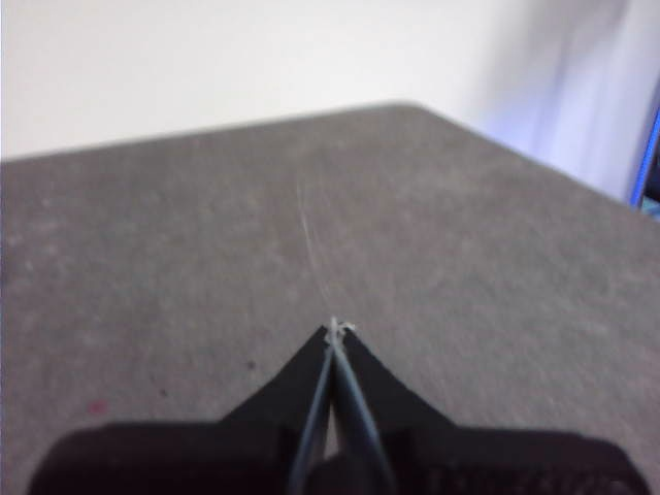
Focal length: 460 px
How far away from the viewer does point (133, 258) sit in centimeters? Digits only.

41.1

Where along the depth axis is point (14, 438), counting from the camera in centimeters? Digits only.

25.5

Point (246, 266) closer than 20 cm to the lens?

no

Report the depth value at point (64, 428). In centimeters, please. Digits only.

26.1

Point (330, 168): less than 100 cm from camera?

yes

what is distance of point (15, 310) to the camera
In centimeters, please. Digits only.

35.5

How much distance separates the camera from point (583, 383) in centimeters? Digits only.

27.2

I need the actual distance from point (15, 310) to point (14, 438), not the on-screen one. In centimeters, please. Digits only.

13.2

